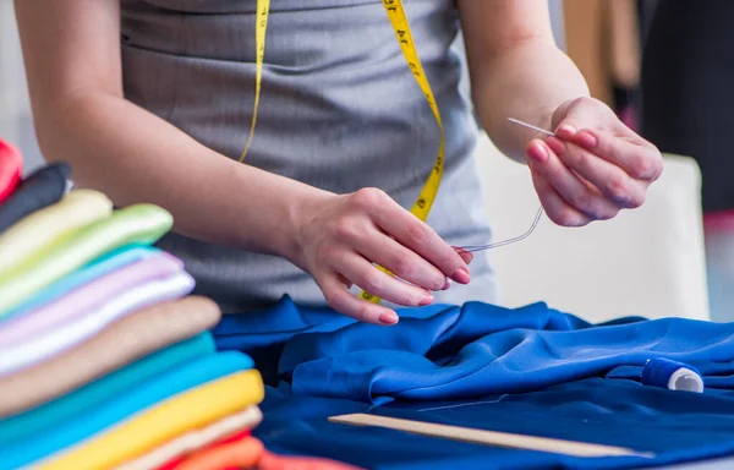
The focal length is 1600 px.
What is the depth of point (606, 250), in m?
2.396
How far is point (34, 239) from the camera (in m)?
1.166
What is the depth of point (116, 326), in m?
1.171
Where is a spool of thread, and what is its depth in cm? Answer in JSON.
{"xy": [672, 376], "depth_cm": 147.3}
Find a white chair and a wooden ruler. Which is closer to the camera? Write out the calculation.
White chair: pixel (601, 250), depth: about 239.7 cm
Wooden ruler: pixel (486, 437), depth: about 129.5 cm
Depths: 129.5 < 239.7
Answer: wooden ruler
